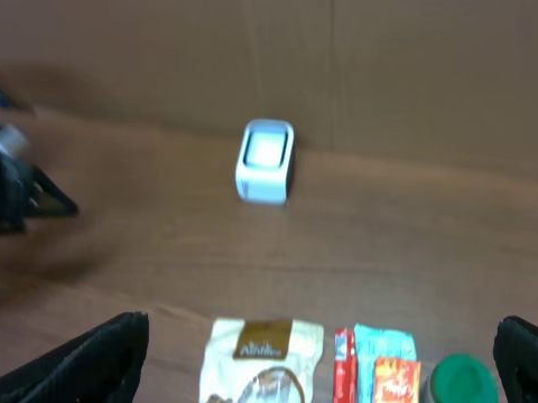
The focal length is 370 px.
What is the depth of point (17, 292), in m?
0.556
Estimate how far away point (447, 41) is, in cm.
52.8
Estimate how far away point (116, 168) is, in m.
0.726
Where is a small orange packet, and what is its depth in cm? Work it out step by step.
Location: (397, 376)
Edge pixels: (374, 379), (419, 381)
Span in the image = √((419 - 374)² + (381 - 379)²) = 45 px
Actual span ≈ 5.1 cm
Distance from the camera = focal length · actual span / span in the image = 370 · 5.1 / 45 = 41.9 cm
